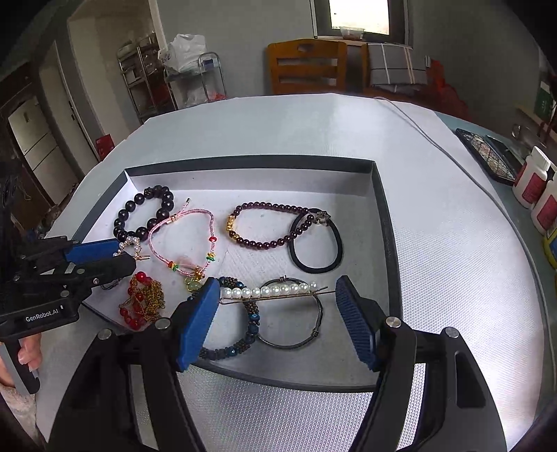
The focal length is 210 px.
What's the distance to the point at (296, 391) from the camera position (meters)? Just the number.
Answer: 0.101
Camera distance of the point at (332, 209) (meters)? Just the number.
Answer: 0.187
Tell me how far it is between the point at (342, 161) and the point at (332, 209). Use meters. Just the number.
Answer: 0.044
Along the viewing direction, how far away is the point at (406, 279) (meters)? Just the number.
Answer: 0.138
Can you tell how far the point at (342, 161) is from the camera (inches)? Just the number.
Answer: 6.8
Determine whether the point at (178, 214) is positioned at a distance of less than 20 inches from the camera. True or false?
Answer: True
